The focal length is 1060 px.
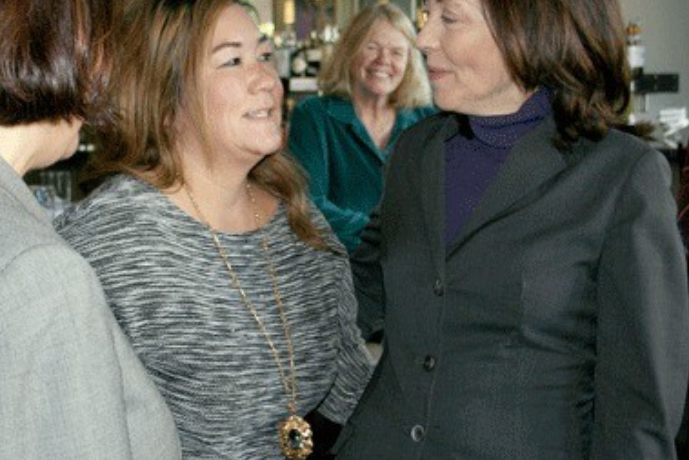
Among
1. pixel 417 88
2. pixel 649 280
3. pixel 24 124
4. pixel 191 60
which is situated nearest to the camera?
pixel 24 124

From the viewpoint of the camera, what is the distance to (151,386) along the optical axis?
4.05ft

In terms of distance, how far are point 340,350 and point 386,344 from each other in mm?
198

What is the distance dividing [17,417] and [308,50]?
1067 centimetres

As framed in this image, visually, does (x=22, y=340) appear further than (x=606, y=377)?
No

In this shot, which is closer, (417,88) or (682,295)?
(682,295)

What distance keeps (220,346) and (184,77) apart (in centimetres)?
49

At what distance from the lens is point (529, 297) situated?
5.50ft

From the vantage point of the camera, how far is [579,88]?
5.80 feet

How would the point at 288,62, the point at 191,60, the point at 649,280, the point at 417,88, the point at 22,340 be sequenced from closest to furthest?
1. the point at 22,340
2. the point at 649,280
3. the point at 191,60
4. the point at 417,88
5. the point at 288,62

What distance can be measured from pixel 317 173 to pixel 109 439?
108 inches

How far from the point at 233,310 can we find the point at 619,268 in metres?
0.64

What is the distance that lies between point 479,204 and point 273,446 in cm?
54

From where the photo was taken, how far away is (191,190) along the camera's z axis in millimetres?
1928

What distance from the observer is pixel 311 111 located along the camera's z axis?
3.84m

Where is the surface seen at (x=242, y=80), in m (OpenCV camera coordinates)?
(-0.18, -0.27, 1.90)

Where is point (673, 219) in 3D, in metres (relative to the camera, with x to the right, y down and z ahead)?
(0.51, -0.02, 1.66)

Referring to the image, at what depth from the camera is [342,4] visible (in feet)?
91.6

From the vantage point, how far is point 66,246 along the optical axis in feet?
3.38

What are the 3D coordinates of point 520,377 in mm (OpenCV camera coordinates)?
(277, 231, 1692)

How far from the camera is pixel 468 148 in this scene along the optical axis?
1.89 m

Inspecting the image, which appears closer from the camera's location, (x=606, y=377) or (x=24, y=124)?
(x=24, y=124)

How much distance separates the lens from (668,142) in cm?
832
